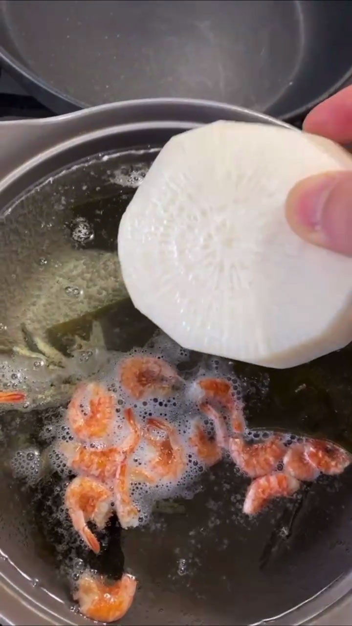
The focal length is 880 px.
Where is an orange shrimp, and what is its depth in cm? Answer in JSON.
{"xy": [88, 507], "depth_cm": 36.1}
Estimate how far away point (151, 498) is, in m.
0.365
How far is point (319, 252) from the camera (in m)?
0.339
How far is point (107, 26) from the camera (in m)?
0.500
